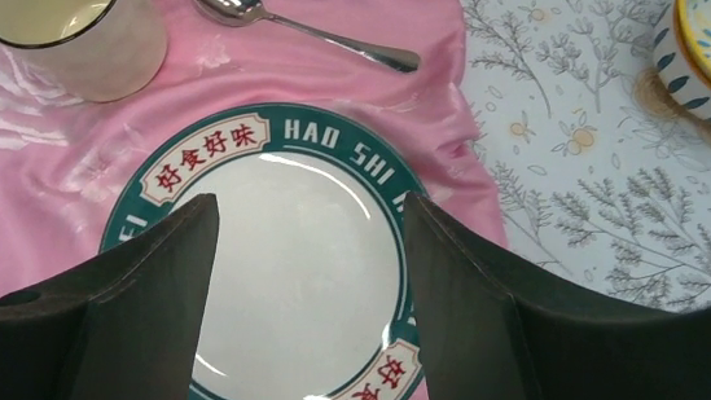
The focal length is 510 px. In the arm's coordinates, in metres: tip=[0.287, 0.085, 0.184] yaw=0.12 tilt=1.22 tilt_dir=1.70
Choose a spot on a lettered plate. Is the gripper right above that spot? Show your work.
Lettered plate: pixel (301, 276)
Spot straight below the gripper: (318, 266)
Gap right in the image ~ -0.011 m
Gap up in the image ~ -0.007 m
Image right, in the arm's axes = (cos(yaw), sin(yaw)) = (cos(0.12), sin(0.12)) = (0.993, 0.120)
Image up, in the arm's axes = (-sin(yaw), cos(yaw)) = (-0.120, 0.993)
Move = gap right * image right + gap up * image up = -0.011 * (0.993, 0.120) + (-0.007) * (-0.120, 0.993) = (-0.010, -0.008) m
New position = tip + move = (0.287, 0.085) + (-0.010, -0.008) = (0.277, 0.077) m
Length of the move = sqrt((-0.010)**2 + (-0.008)**2) = 0.013 m
Lined up (within 0.02 m)? 0.013 < 0.02, so yes
